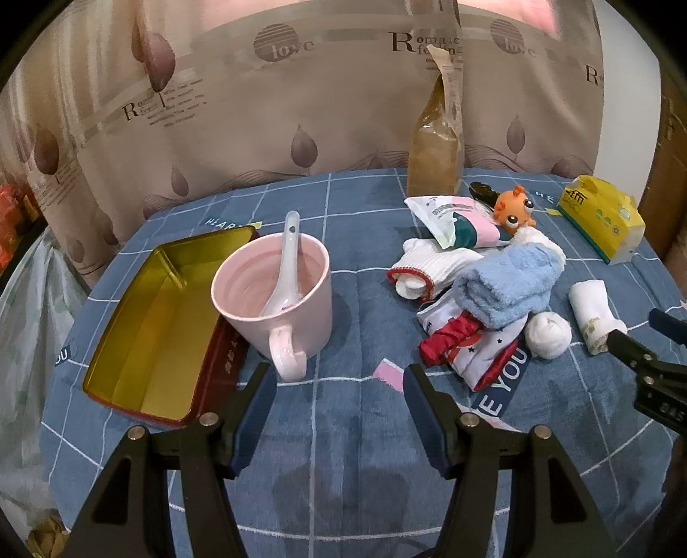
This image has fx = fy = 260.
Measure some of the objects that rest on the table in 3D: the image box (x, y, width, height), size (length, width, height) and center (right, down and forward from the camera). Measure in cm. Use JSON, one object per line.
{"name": "red and white cloth", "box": [417, 292, 110, 99], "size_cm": [8.5, 6.6, 3.1], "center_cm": [9.6, 4.8, 19.3]}
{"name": "pink mug", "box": [211, 233, 121, 149], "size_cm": [12.0, 9.2, 7.2], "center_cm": [-4.5, 2.3, 21.1]}

